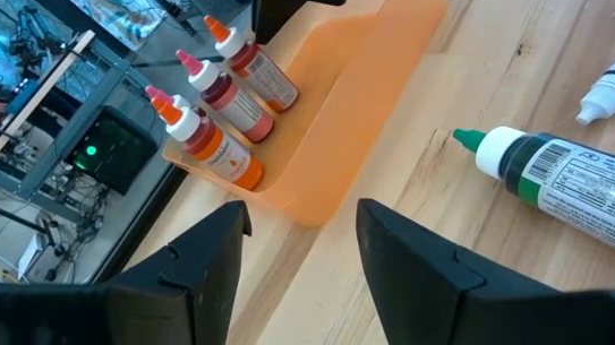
Which way, right or left in the camera view, would the orange-tipped bottle near (x=214, y=148) need to slide to close the horizontal gap with the white cap near (x=504, y=135)? -> right
Reading the scene left to right like a line of text, which comes first, the orange-tipped bottle near (x=214, y=148) or the white cap near (x=504, y=135)? -> the orange-tipped bottle
Suppose you list the objects from nearest to farthest relative to the camera. Is the white cap near (x=504, y=135) listed earlier than the orange-tipped bottle near (x=214, y=148)? -> yes
If the green bottle near (x=564, y=177) were pushed to the left in the image, would it end up nearer the photo's centre? -> yes
